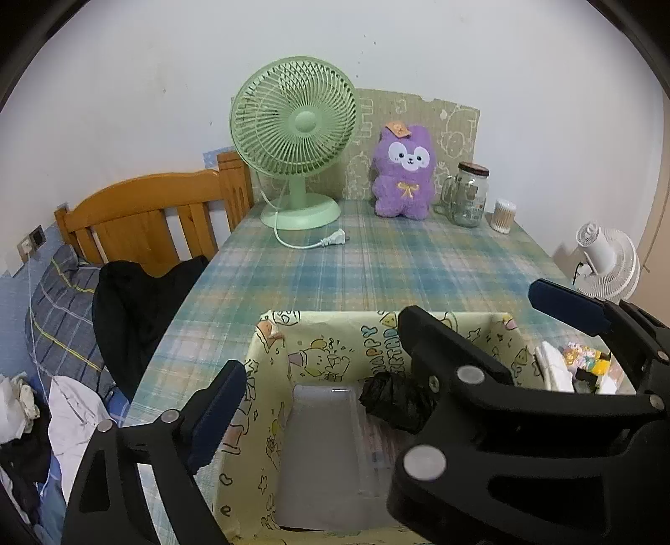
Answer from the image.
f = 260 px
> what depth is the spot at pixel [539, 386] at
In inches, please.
approx. 4.9 in
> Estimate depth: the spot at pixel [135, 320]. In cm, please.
approx. 55.0 cm
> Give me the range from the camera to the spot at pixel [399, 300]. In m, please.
approx. 0.334 m
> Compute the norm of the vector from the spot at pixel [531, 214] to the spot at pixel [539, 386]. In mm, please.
approx. 718 mm
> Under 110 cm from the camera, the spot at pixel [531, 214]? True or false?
true
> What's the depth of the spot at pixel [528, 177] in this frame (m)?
approx. 0.525 m
